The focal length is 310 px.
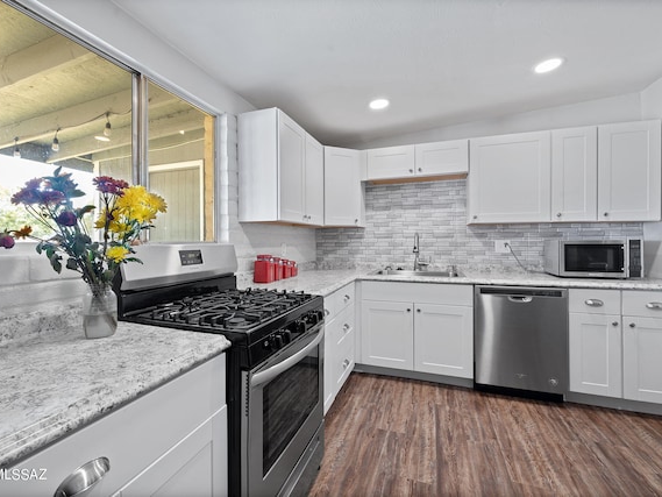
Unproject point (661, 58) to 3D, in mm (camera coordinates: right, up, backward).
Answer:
(2235, 1286, -2239)

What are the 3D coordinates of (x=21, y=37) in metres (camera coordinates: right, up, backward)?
(-1.23, 0.83, -1.19)

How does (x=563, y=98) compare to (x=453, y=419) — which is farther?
(x=563, y=98)

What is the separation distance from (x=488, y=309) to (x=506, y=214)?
90 cm

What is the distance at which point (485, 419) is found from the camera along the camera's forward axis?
7.14 feet

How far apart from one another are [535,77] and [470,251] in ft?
5.04

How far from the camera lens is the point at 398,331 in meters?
2.77

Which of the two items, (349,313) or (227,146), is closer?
(227,146)

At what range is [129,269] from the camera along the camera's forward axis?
1.27 m

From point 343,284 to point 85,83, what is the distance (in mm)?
1902

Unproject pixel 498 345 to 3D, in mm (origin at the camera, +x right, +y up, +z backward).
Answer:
(1295, -751, -2507)

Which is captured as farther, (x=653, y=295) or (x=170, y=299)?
(x=653, y=295)

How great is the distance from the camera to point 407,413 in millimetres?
2231

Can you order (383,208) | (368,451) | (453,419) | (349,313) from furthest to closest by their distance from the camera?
1. (383,208)
2. (349,313)
3. (453,419)
4. (368,451)

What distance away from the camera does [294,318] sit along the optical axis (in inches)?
54.1

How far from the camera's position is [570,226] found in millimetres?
2931

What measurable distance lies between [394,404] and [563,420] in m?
1.10

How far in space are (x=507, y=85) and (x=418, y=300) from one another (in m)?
1.82

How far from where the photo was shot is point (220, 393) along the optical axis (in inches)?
38.5

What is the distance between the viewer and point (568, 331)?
94.0 inches

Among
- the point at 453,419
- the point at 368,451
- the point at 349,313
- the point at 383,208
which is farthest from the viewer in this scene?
the point at 383,208

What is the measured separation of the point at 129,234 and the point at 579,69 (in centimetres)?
301

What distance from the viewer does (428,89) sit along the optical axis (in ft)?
8.15
